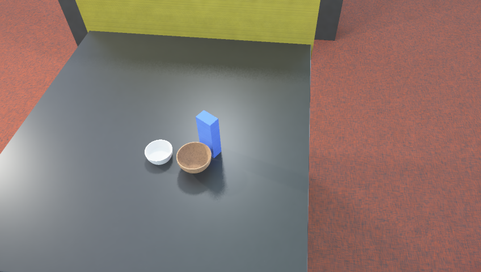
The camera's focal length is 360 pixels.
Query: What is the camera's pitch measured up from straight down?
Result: Roughly 41°.
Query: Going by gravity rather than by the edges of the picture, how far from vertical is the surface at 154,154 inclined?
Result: Roughly 90°.
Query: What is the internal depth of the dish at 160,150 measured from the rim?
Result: Roughly 0.029 m.
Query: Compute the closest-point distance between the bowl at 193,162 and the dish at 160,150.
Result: Roughly 0.034 m.
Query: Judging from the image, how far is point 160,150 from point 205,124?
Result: Roughly 0.225 m.
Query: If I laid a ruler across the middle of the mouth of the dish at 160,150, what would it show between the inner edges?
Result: Roughly 0.086 m.
